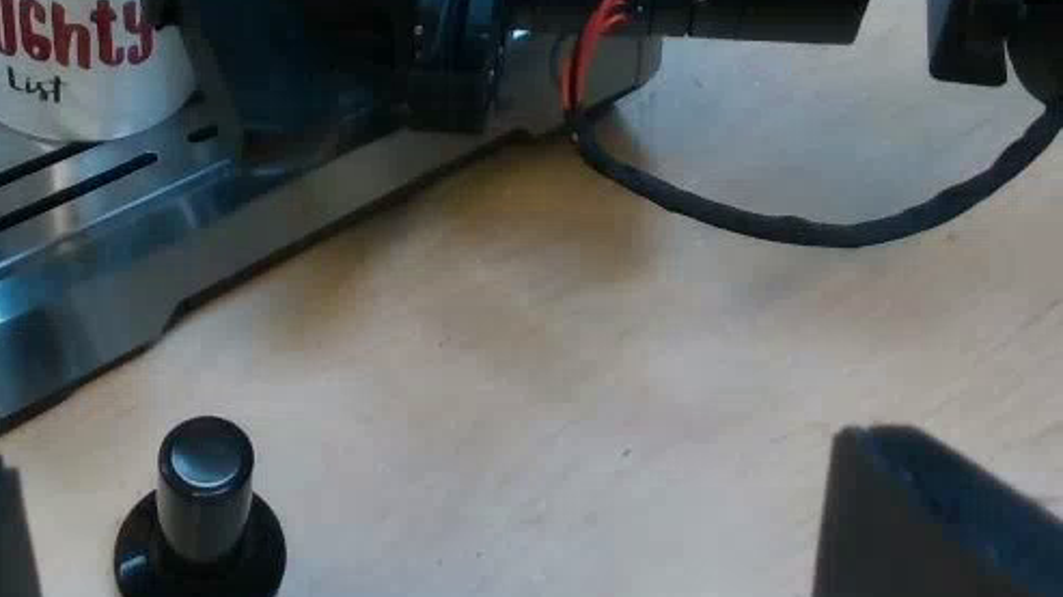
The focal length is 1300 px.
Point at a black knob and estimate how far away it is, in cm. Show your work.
Pixel: (197, 548)
Edges: (141, 502), (284, 572)
Span in the image = √((284 − 141)² + (572 − 502)²) = 159 px
Actual span ≈ 4.7 cm
Distance from the camera = focal length × actual span / span in the image = 1300 × 4.7 / 159 = 38.4 cm
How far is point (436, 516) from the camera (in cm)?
41.0
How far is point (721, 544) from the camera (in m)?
0.42
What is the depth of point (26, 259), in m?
0.39
